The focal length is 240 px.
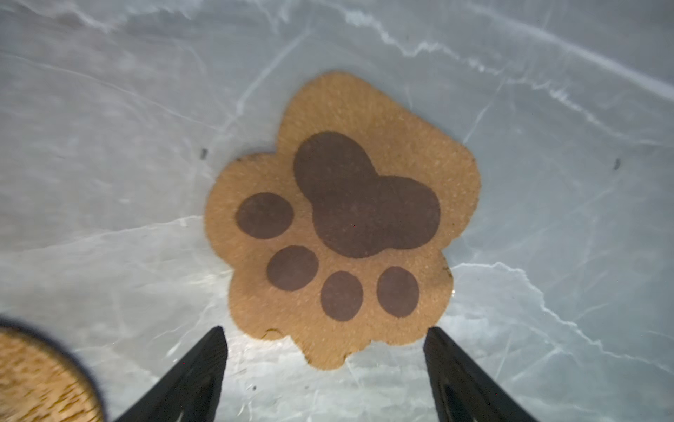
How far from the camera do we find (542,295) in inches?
4.69

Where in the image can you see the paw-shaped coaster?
[339,204]

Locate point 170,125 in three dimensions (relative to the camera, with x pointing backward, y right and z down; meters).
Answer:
(-0.101, -0.068, -0.032)

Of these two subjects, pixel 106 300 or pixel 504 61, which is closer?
pixel 504 61

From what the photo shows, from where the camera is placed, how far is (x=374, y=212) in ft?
0.342

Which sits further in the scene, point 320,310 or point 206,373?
point 320,310

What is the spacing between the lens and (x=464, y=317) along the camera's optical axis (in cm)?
12.2

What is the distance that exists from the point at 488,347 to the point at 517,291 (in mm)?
32

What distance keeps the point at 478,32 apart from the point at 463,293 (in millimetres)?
109

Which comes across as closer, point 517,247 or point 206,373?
point 206,373

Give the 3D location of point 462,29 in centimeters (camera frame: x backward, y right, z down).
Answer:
(-9.5, 5.3, -6.6)

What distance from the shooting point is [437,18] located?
94mm

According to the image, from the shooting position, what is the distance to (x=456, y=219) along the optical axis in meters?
0.105

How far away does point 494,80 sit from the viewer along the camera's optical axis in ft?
0.323

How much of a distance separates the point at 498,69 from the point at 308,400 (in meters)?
0.179

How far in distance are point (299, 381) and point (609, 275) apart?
0.546 feet

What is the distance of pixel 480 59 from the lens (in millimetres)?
97

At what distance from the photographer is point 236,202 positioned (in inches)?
4.01
